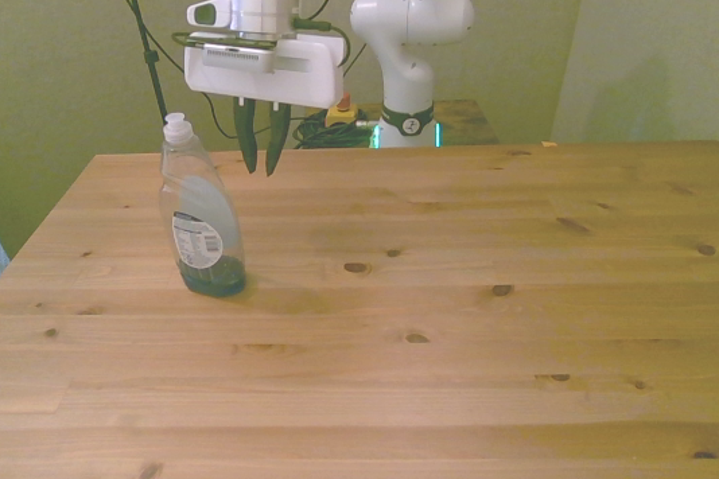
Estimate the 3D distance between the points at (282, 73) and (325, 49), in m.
0.061
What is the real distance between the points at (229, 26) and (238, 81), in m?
0.068
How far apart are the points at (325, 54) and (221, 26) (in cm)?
12.4
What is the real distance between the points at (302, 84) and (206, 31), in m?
0.129
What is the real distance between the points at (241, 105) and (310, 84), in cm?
10.1
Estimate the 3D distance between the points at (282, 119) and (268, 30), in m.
0.108
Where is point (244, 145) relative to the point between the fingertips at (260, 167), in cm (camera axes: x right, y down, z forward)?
-1.9, -2.7, -1.6
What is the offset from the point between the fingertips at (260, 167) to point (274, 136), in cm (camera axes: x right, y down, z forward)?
2.1, -3.7, -3.5
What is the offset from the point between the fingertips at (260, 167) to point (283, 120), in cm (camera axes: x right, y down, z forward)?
3.4, -5.6, -4.4
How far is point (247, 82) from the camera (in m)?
0.628
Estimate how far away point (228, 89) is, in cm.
64.1
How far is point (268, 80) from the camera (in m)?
0.617
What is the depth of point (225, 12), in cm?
58.5
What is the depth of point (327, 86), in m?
0.595
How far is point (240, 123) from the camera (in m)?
0.658
